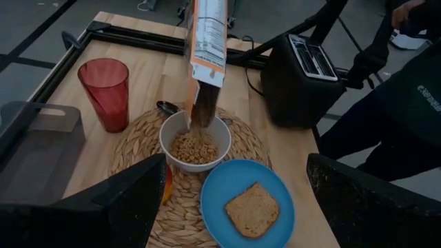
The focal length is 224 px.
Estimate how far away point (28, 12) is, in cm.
218.5
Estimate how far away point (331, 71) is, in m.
0.575
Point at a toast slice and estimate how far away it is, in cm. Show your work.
Position in the image: (254, 209)
Opposite edges: (241, 194), (267, 229)
Apparent size = √((267 - 241)² + (229 - 194)²) = 44 px
Real size ≈ 8.6 cm
Depth = focal length · real size / apparent size = 224 · 8.6 / 44 = 43.8 cm
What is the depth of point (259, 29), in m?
2.886
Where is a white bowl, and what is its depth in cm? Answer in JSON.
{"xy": [196, 141], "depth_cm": 48.9}
